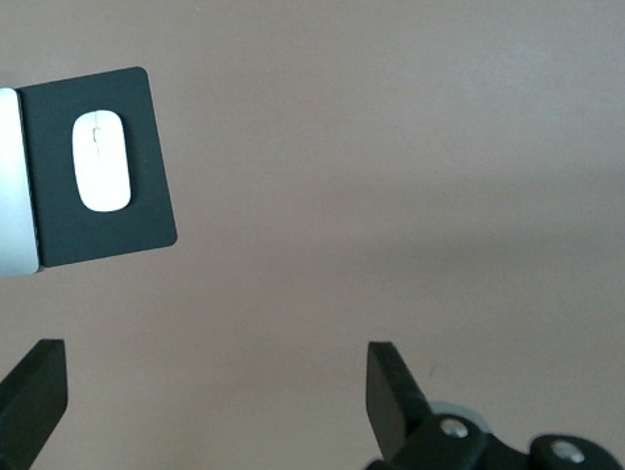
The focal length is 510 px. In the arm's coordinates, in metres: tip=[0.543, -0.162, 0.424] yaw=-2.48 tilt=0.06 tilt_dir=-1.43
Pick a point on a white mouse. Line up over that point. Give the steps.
White mouse: pixel (102, 169)
Where the gripper would land: (228, 215)
Gap right in the picture ≈ -0.141 m
Gap up in the picture ≈ 0.057 m
Picture right, in the arm's axes = (cos(yaw), sin(yaw)) = (cos(-2.48), sin(-2.48)) = (-0.789, -0.614)
Picture up, in the arm's axes = (-sin(yaw), cos(yaw)) = (0.614, -0.789)
Move = gap right × picture right + gap up × picture up = -0.141 × (-0.789, -0.614) + 0.057 × (0.614, -0.789) = (0.146, 0.042) m
Goal = tip + move = (0.543, -0.162) + (0.146, 0.042) = (0.689, -0.120) m
Distance to move = √(0.146² + 0.042²) = 0.152 m
Lined up already (within 0.02 m)? 0.152 ≥ 0.02, so no
